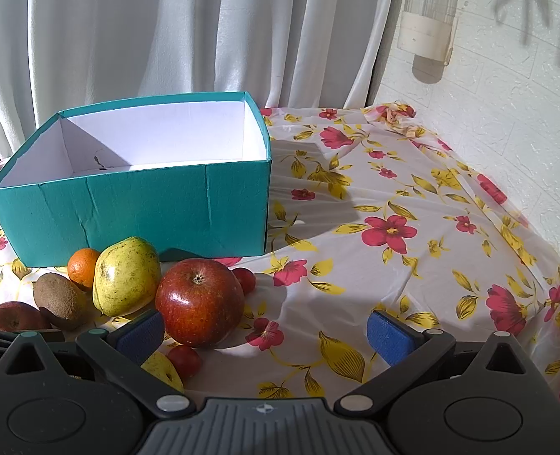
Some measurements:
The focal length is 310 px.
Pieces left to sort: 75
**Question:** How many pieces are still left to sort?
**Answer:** There are 75 pieces left to sort.

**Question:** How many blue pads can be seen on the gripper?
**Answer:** Two blue pads

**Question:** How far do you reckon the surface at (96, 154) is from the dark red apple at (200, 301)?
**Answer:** roughly 0.340 meters

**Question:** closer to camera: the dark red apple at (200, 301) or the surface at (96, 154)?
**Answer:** Going with the dark red apple at (200, 301).

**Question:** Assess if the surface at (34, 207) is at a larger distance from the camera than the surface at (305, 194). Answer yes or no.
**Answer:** no

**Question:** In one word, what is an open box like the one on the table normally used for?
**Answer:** Storage

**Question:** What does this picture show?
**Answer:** A black gripper reaches over a flowery tablecloth with various round fruits next to an open teal box with a white inside.

